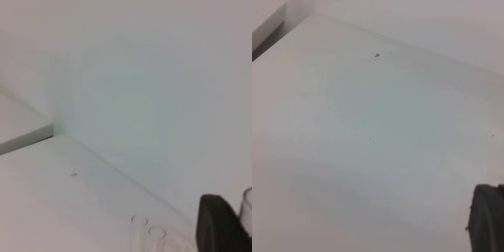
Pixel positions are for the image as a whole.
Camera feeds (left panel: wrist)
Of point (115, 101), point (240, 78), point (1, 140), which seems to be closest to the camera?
point (240, 78)

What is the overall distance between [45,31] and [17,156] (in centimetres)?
25.9

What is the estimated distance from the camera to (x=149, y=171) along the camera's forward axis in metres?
0.56

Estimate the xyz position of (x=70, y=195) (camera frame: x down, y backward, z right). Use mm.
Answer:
(121, -548, -97)

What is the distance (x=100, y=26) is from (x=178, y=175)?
10.88 inches

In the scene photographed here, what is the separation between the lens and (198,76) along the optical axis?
43.6cm

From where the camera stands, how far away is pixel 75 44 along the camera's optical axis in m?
0.60

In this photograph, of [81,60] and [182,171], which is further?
[81,60]

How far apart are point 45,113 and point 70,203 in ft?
0.97

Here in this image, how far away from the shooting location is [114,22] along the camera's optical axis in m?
0.51

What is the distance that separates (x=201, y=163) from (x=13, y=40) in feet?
1.71

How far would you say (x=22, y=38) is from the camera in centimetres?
71.3

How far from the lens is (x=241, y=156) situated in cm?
42.6

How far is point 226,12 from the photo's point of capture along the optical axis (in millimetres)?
387

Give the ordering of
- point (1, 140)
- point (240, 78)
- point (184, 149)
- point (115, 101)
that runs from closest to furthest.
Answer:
point (240, 78) < point (184, 149) < point (115, 101) < point (1, 140)

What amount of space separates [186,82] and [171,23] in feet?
0.27

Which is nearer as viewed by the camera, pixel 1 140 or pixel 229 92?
pixel 229 92

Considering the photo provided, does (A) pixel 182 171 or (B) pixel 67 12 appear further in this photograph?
(B) pixel 67 12

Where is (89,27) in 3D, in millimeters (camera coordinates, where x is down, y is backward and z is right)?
(-169, -555, -62)

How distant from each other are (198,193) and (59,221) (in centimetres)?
22.1

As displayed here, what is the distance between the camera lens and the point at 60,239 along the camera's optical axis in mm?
464

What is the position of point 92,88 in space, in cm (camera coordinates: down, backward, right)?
(-7.2, -60.3, -6.3)

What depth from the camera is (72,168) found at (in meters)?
0.62
